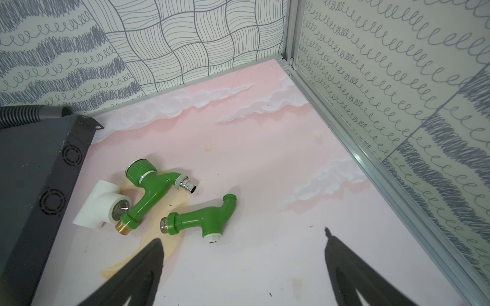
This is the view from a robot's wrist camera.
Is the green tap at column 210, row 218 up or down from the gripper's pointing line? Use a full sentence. In the end effector's frame, pointing straight at the green tap at column 210, row 218 requires the gripper to move down.
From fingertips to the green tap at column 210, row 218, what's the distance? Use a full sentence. The separation between the fingertips and the green tap at column 210, row 218 measures 5.8in.
